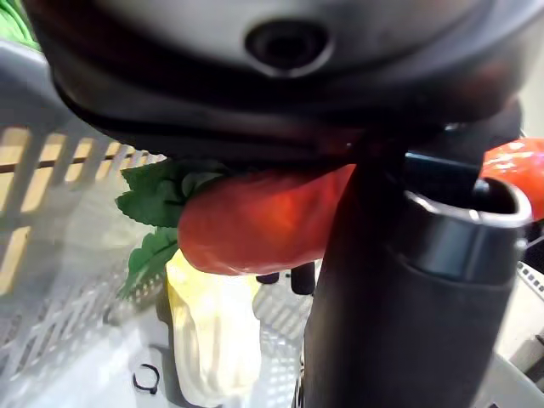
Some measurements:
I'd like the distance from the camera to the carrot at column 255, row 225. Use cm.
Approx. 8.2cm
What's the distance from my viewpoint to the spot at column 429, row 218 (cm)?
Approx. 4.2cm
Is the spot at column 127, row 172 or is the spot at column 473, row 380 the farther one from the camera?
The spot at column 127, row 172
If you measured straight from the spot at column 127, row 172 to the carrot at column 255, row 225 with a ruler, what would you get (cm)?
Approx. 6.0cm
